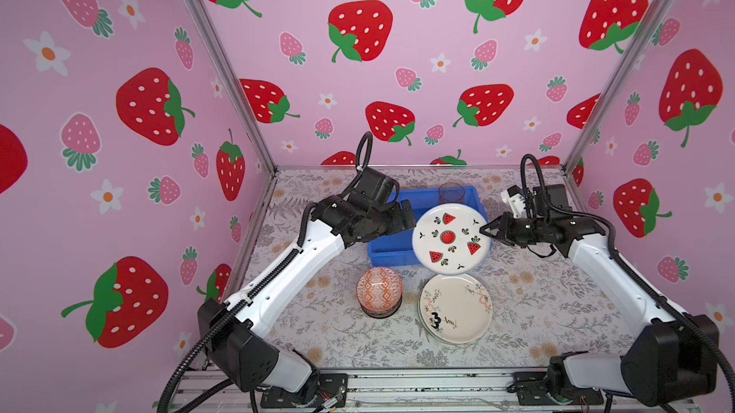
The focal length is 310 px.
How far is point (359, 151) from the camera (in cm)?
67.1
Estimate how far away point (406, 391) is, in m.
0.769
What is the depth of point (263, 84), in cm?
100.2
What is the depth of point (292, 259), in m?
0.464
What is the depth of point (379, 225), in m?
0.634
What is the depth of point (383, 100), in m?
1.057
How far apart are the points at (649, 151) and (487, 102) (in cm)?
48.5
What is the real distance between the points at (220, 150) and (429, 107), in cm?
68.0
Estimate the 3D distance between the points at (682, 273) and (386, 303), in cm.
73.4
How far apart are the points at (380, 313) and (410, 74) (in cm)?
71.5
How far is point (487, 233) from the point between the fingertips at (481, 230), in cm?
2.9
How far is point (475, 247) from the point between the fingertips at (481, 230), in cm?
5.1
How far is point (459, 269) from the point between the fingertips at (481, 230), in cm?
12.2
